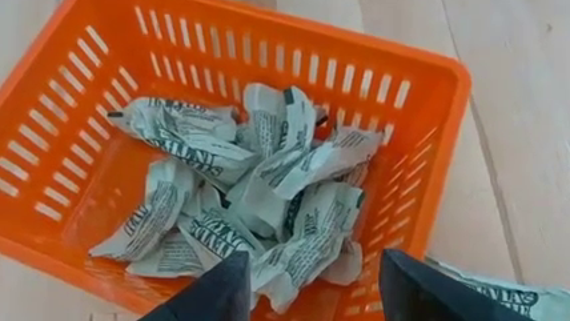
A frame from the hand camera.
(1) Give the horizontal offset in the image from the fingertips to the orange bin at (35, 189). Report lengths in millimeters. No need to be exact.
Solution: 107 left
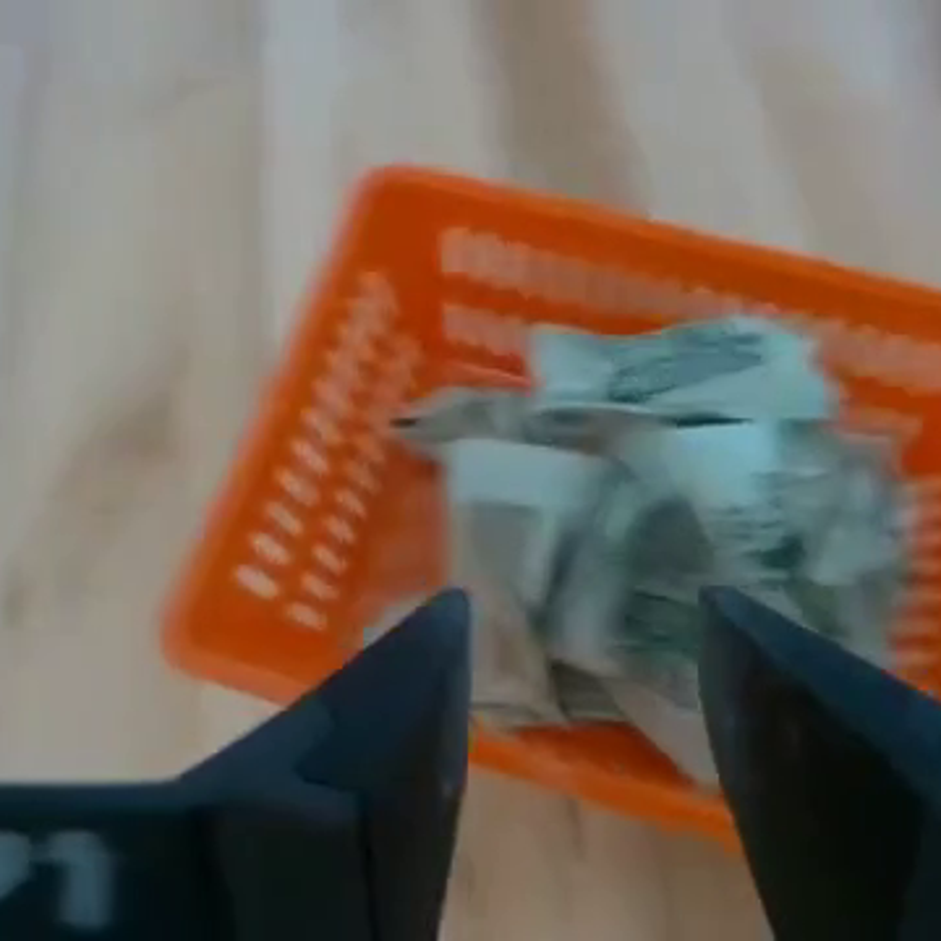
(2) Give the horizontal offset in the image from the fingertips to the orange bin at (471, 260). Report lengths in millimeters. No need to be exact.
Solution: 21 left
